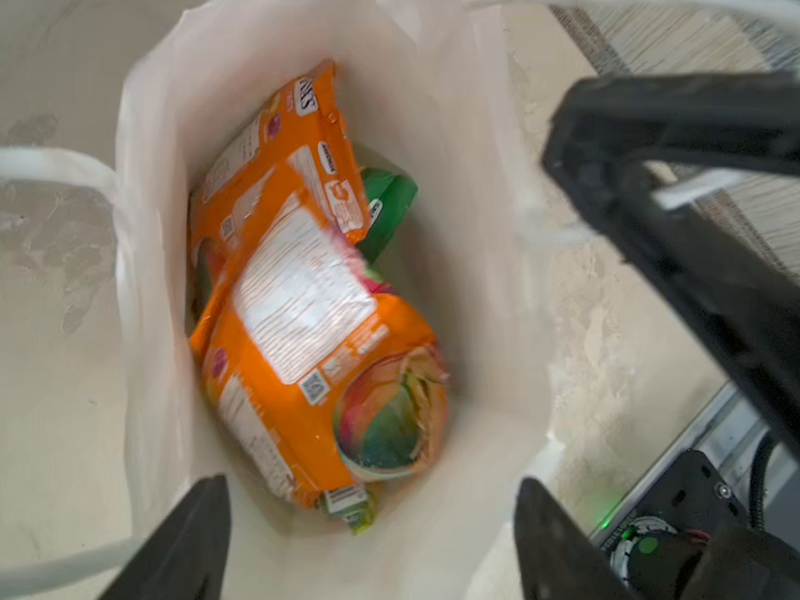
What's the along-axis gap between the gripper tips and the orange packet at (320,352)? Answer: About 10.9 cm along the axis.
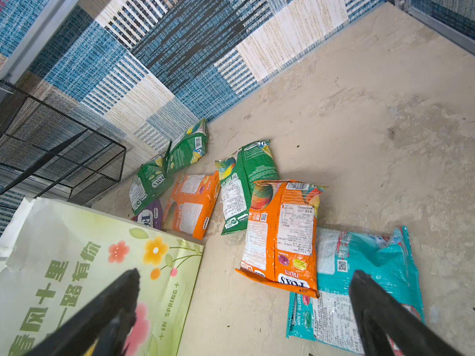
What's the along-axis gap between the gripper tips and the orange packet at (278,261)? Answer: About 14.6 cm along the axis.
